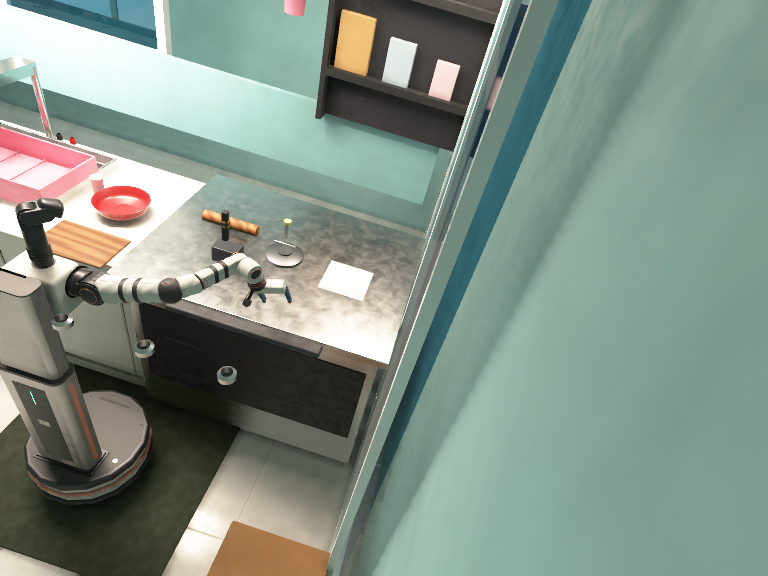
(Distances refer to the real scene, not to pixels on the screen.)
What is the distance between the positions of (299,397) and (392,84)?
1.698 m

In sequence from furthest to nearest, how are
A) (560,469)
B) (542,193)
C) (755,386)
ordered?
(542,193) → (560,469) → (755,386)

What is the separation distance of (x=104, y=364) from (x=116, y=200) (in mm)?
929

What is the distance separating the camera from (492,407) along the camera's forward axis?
734 millimetres

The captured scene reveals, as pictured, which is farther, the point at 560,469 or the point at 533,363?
the point at 533,363

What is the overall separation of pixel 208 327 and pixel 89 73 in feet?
6.658

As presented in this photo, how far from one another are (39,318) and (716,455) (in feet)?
5.787

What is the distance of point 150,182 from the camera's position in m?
2.624

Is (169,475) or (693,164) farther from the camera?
(169,475)

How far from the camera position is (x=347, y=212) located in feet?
14.663

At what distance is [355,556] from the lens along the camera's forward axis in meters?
2.293

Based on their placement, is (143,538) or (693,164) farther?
(143,538)

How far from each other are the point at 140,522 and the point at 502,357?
2155mm

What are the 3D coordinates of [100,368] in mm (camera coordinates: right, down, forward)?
(-1580, 449, 2682)

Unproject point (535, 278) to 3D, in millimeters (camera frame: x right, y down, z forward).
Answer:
(227, -14, 720)

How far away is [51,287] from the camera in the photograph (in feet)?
5.059

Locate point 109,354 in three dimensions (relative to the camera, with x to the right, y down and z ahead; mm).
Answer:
(-1490, 361, 2612)

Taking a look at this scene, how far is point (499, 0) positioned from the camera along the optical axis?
2256mm

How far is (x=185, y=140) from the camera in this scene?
14.616ft

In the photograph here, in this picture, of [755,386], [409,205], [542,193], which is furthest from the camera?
[409,205]

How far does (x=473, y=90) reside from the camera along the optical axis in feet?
8.290

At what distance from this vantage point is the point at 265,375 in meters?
2.287

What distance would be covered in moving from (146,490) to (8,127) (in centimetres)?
210.6
